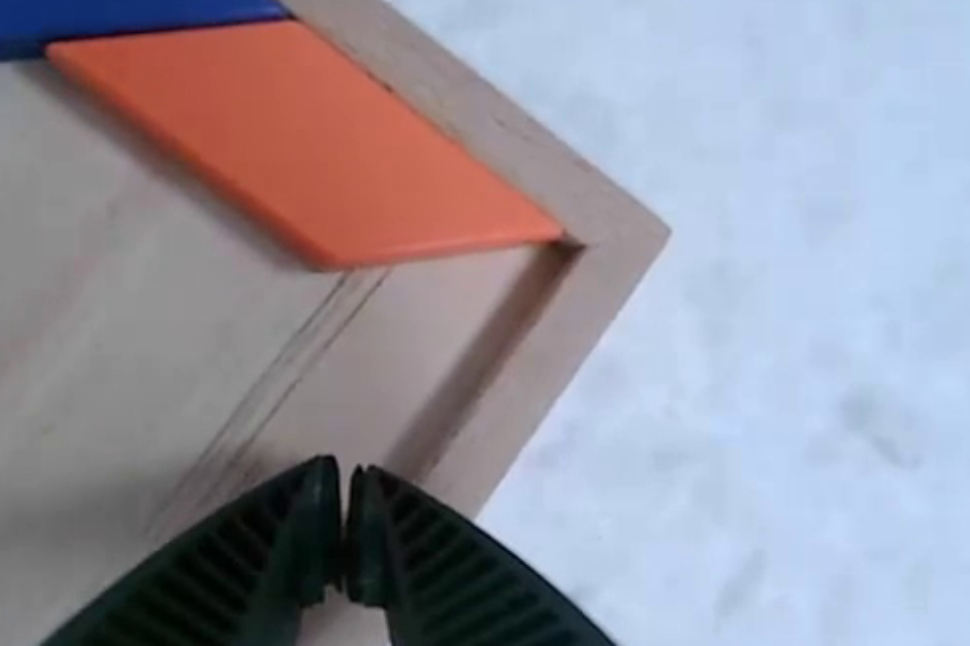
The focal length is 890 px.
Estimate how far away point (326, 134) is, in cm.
12.3
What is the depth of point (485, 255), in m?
0.133
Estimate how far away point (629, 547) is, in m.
0.135
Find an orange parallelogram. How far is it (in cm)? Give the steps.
Location: (301, 146)
Edge pixels: (248, 216), (360, 69)
Size in pixels = sqrt((360 - 248)^2 + (216 - 69)^2) = 185 px
Physical size ≈ 2.6 cm
Depth = focal length * physical size / size in pixels = 890 * 2.6 / 185 = 12.5 cm
